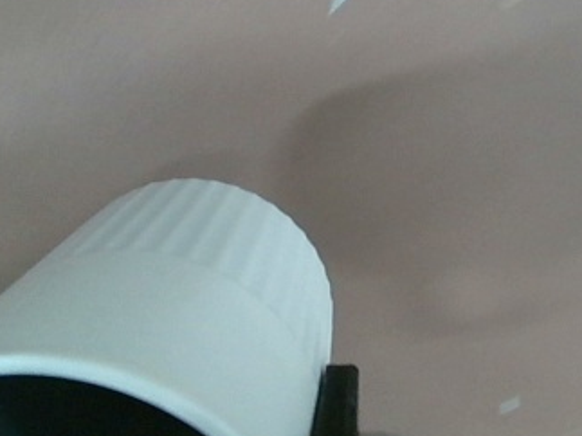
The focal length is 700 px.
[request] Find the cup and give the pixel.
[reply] x=105, y=382
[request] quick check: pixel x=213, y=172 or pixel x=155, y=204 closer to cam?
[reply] Pixel x=155, y=204 is closer to the camera.
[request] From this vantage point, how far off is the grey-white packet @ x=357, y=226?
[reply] I don't see a grey-white packet.
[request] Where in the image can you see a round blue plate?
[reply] The camera can't see the round blue plate from here.
